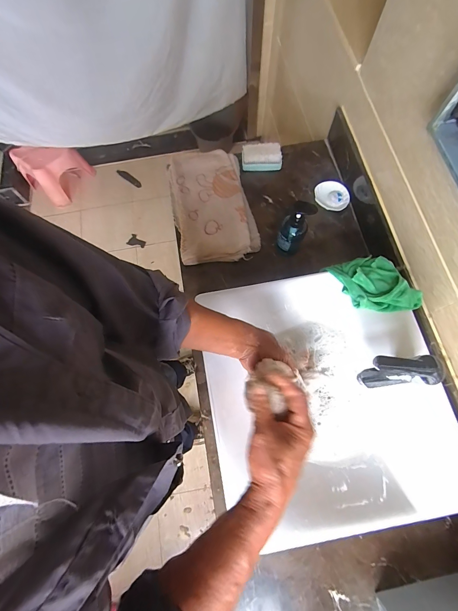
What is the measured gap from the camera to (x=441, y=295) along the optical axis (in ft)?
1.941

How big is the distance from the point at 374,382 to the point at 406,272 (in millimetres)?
311

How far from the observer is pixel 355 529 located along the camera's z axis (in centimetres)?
47.8

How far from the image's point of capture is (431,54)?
545mm

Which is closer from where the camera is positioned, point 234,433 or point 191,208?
point 234,433

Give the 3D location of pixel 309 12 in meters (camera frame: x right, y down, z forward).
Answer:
(0.380, -1.390, 1.355)

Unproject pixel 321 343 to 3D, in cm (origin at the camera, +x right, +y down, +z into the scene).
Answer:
(20.6, 8.4, 63.8)

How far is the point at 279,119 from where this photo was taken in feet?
6.050

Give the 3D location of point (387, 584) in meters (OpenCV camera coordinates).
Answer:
(0.313, 0.548, 0.561)

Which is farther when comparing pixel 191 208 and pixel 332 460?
pixel 191 208

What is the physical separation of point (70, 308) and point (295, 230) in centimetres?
59.8

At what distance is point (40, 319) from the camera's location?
0.200 metres

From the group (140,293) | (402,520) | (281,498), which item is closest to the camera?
(281,498)

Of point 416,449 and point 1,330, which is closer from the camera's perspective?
point 1,330

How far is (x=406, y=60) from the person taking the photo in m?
0.614

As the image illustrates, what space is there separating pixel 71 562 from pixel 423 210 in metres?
0.714

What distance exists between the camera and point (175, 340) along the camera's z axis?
1.326 feet

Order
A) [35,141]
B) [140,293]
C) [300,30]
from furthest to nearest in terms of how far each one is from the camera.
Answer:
[35,141] → [300,30] → [140,293]

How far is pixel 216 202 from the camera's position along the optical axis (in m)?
0.856

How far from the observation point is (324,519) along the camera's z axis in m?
0.493

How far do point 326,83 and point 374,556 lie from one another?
73.03 inches

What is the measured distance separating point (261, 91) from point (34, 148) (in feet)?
5.109

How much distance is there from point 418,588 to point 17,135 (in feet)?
8.686
